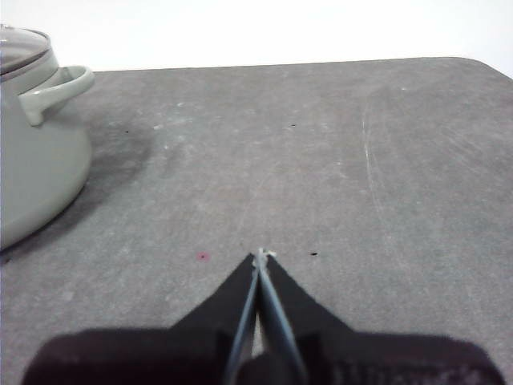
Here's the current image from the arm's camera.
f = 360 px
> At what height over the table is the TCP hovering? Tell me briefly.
To bring its tips level with the table, the hand must descend 11.1 cm.
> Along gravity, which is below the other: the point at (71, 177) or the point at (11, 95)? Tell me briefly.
The one that's lower is the point at (71, 177).
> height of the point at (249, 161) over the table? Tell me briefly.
The point at (249, 161) is 0.0 cm above the table.
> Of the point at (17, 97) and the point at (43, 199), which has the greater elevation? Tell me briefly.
The one that's higher is the point at (17, 97).
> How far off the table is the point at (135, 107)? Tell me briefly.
Relative to the table, the height of the point at (135, 107) is 0.0 cm.
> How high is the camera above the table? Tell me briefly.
The lens's height over the table is 20.9 cm.
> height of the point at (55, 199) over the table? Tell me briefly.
The point at (55, 199) is 3.3 cm above the table.
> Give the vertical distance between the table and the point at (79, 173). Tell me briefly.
The point at (79, 173) is 3.6 cm above the table.
